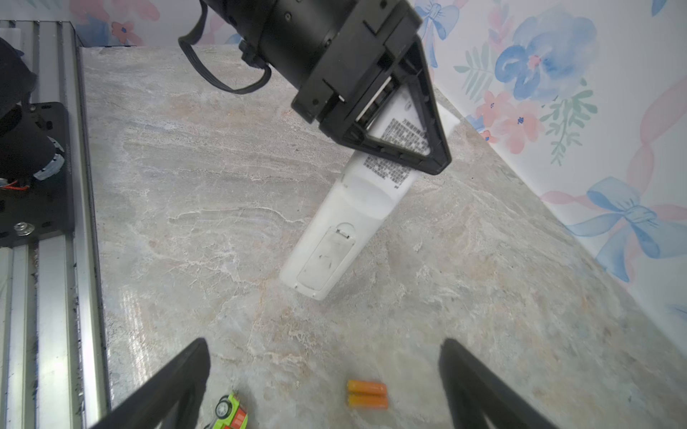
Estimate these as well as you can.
**Check whether the remote control at <335, 238> sits less than 2 inches away from the jaw tips.**
No

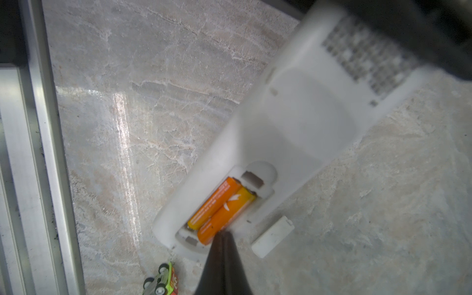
**Check whether the aluminium rail at <51, 153> sits less than 4 inches away from the jaw tips.**
No

